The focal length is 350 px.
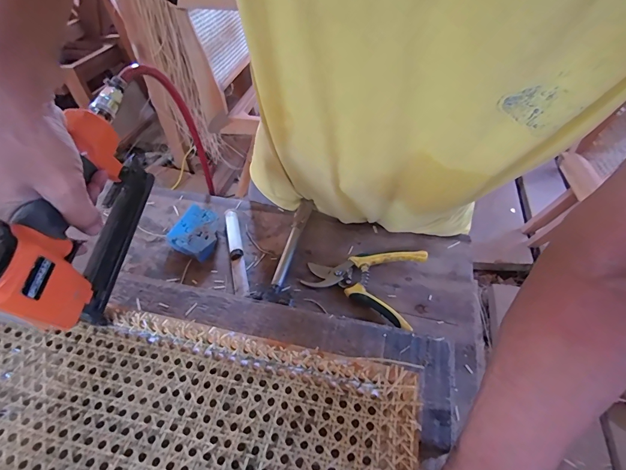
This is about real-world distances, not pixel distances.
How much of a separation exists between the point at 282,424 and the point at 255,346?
0.076m

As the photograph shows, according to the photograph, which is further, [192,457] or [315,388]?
[315,388]

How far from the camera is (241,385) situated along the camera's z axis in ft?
1.115

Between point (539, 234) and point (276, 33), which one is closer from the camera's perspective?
point (276, 33)

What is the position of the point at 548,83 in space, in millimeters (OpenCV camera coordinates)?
(126, -81, 186)

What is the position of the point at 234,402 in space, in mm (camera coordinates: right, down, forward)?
(-75, 160, 330)

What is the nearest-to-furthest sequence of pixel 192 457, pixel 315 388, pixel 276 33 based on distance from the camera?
pixel 276 33 < pixel 192 457 < pixel 315 388

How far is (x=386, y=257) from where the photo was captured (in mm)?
546

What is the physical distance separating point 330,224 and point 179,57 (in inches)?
52.00

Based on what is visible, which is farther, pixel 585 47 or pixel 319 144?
pixel 319 144

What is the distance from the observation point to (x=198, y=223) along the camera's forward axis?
608mm

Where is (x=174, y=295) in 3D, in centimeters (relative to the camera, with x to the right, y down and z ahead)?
(-17.7, 7.8, 44.4)

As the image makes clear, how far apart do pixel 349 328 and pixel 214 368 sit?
0.511 ft

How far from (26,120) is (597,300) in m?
0.438

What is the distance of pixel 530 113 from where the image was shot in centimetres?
20.3

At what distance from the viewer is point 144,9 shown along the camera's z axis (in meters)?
1.417

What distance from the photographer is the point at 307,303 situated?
52.6 cm

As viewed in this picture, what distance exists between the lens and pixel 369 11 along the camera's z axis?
187mm

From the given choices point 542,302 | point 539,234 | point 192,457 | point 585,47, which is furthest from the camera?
point 539,234

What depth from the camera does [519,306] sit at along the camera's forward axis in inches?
11.04

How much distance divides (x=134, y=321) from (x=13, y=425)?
0.126 meters

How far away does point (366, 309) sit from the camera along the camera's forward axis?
512 mm

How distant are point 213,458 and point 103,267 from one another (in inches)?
8.87
